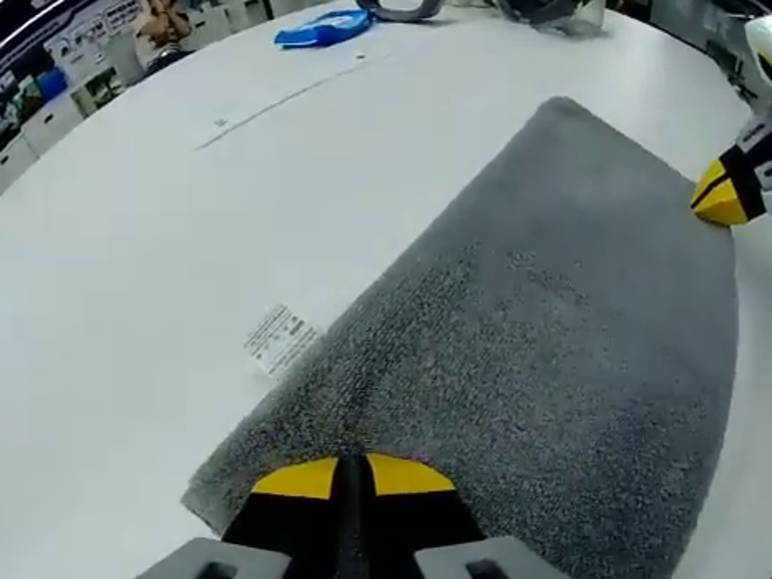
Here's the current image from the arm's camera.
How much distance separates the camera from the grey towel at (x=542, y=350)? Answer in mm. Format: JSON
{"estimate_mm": 123}

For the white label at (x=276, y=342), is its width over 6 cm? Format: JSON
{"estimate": false}

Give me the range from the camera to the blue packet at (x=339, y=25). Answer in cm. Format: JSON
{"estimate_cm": 44.5}

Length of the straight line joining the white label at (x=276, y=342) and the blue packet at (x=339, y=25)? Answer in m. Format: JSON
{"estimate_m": 0.550}

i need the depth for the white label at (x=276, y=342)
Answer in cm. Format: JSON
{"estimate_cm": 14.3}

